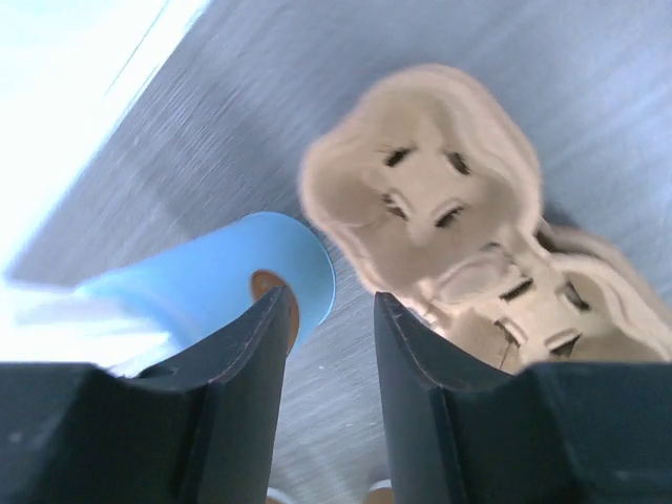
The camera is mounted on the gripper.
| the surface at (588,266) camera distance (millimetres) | 185 |
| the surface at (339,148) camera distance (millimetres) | 228 |
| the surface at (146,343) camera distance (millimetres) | 174 |
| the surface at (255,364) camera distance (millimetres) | 89 |
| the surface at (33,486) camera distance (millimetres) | 30 |
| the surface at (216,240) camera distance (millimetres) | 256 |
